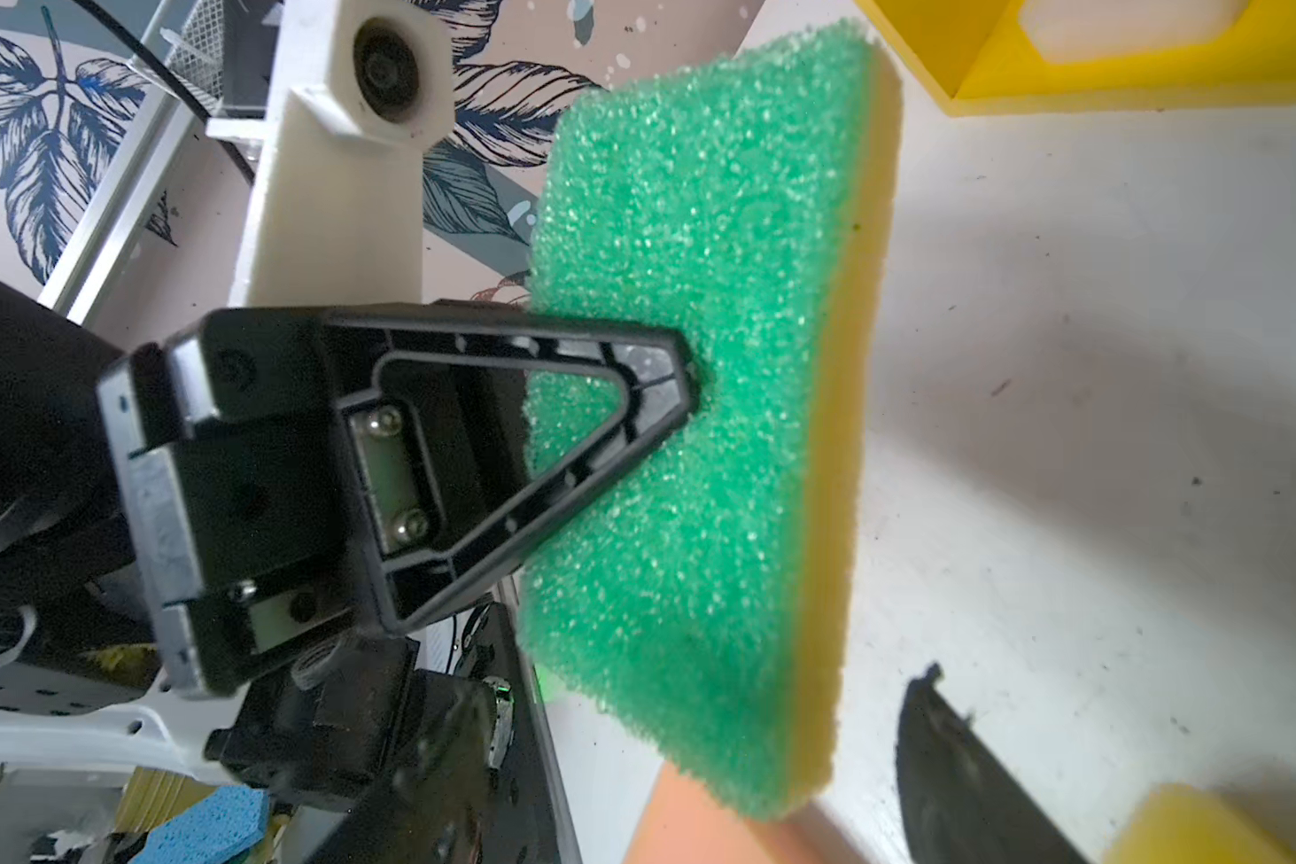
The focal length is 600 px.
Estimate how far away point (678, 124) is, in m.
0.112
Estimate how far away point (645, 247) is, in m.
0.116
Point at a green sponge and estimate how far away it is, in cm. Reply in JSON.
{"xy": [722, 175], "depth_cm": 10.5}
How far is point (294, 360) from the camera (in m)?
0.121
